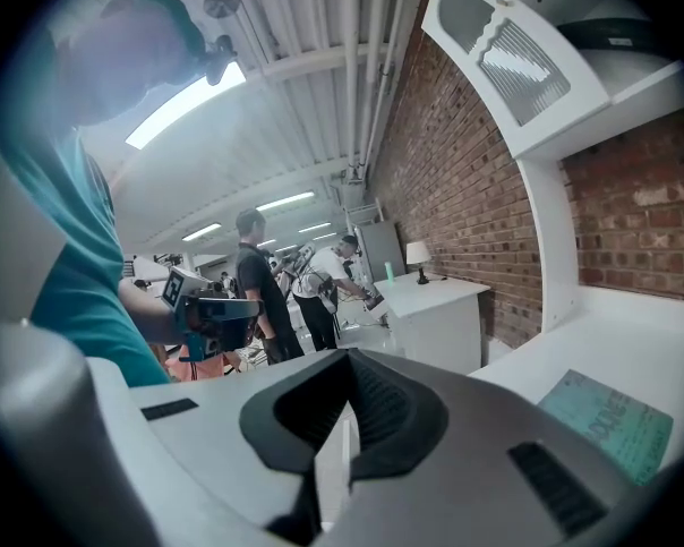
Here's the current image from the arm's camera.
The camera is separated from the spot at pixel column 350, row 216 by 9.7 feet.
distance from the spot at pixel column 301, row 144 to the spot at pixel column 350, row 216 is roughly 4.7 feet
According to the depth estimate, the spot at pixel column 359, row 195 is 12.8 feet from the camera.
